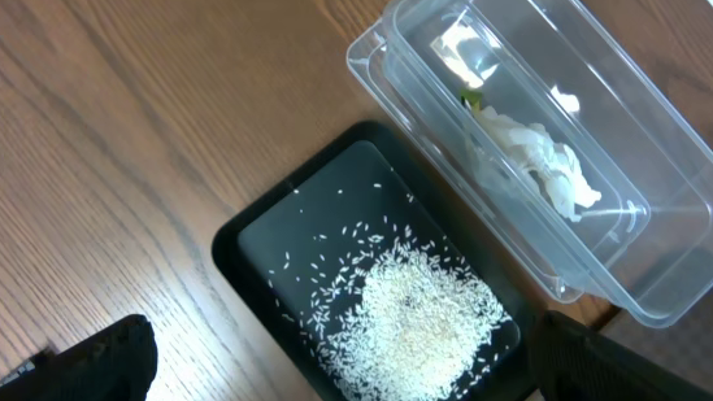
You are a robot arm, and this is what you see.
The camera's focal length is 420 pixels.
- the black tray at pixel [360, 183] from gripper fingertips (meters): 0.31
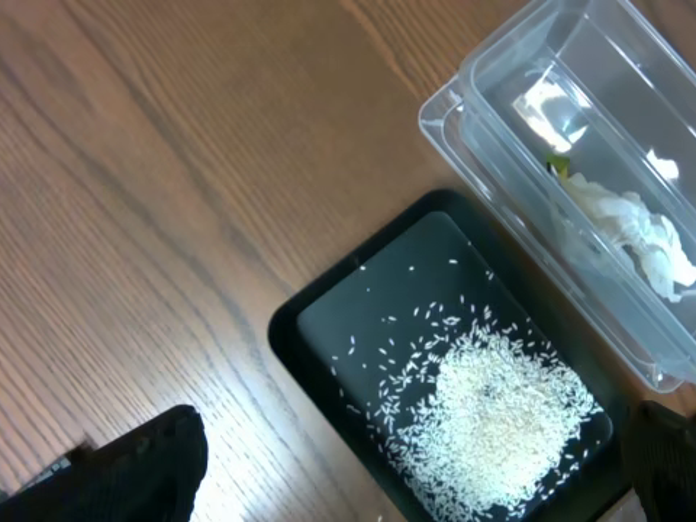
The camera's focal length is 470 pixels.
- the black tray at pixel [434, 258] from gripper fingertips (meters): 0.31
